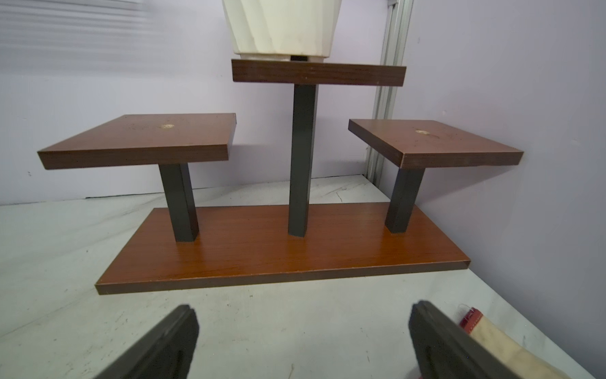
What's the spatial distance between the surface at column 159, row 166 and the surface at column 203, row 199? About 186 mm.
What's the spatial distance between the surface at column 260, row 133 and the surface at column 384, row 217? About 281 mm.
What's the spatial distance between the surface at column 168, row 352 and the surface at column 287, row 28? About 227 mm.
